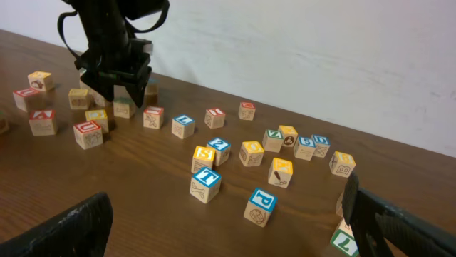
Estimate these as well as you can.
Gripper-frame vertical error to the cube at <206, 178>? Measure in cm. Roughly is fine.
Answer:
Go 11 cm down.
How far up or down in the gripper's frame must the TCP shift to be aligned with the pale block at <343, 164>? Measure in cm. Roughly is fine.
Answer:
It's 15 cm down in the gripper's frame.
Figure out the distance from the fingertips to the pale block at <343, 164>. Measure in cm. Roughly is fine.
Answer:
About 37 cm.
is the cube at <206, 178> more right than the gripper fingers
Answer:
No
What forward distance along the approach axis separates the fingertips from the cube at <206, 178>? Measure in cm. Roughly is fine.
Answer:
It's 18 cm.
